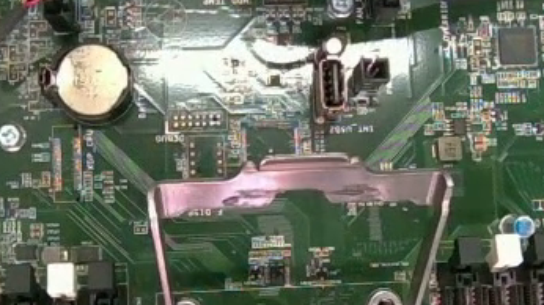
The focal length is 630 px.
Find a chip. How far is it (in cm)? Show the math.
Pixel: (514, 41)
Edges: (497, 47), (536, 47)
Size in the image = 536 - 497 = 39 px
True size ≈ 1.2 cm
Distance from the camera = focal length · true size / size in the image = 630 · 1.2 / 39 = 19.4 cm
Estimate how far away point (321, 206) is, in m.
0.177
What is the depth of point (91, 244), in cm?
17.3
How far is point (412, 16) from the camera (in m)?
0.182
